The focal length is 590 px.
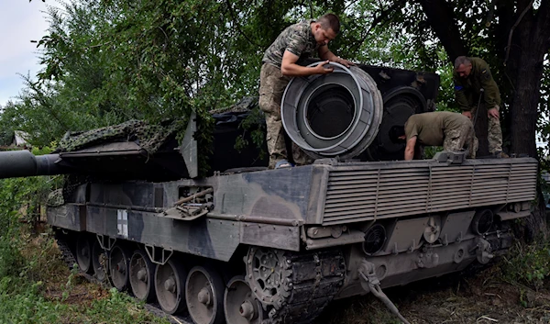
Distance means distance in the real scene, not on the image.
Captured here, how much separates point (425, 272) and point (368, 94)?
77.7 inches

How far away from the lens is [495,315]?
5938 millimetres

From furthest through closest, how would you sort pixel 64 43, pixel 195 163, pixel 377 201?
pixel 64 43, pixel 195 163, pixel 377 201

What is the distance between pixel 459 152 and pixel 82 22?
38.7 feet

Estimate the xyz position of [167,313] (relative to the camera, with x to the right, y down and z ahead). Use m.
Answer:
(-1.23, 1.73, 6.76)

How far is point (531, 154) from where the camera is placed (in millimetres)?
7531

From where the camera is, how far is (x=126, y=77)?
659cm

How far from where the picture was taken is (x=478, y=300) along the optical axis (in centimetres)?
645

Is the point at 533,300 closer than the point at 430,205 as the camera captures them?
No

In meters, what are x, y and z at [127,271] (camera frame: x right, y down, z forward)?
(-1.95, 1.44, 7.83)

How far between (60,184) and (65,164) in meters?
2.40

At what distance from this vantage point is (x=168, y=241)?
629 cm

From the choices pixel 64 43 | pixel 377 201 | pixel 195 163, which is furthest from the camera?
pixel 64 43

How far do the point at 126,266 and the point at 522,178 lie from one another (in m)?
5.01

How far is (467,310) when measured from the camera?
6105mm

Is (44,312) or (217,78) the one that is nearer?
(44,312)

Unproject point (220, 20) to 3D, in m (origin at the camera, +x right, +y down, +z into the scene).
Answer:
(-0.67, -1.72, 7.21)

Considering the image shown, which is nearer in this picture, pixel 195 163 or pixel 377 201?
pixel 377 201

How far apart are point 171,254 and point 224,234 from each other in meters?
1.29

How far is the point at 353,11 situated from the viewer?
11703mm

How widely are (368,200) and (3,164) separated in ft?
15.0

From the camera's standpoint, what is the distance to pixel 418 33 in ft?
31.9

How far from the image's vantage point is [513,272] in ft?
22.3
